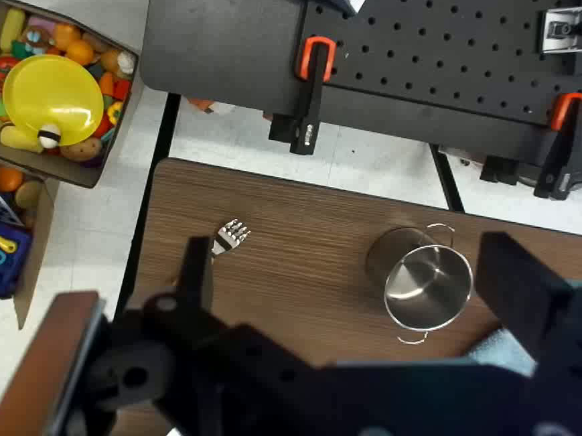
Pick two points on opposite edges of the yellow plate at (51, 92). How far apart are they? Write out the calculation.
Actual span ~ 14.8 cm
Edge pixels: (45, 124), (66, 58)
Apparent span = sqrt((66 - 45)**2 + (124 - 58)**2) = 69 px
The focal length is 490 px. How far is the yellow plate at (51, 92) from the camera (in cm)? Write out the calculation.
Depth = focal length * actual span / apparent span = 490 * 14.8 / 69 = 105.1 cm
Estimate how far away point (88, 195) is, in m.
1.323
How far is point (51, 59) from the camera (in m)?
1.018
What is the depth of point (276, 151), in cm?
132.0
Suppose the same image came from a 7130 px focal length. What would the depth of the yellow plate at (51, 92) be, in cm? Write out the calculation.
Depth = focal length * actual span / apparent span = 7130 * 14.8 / 69 = 1529.3 cm
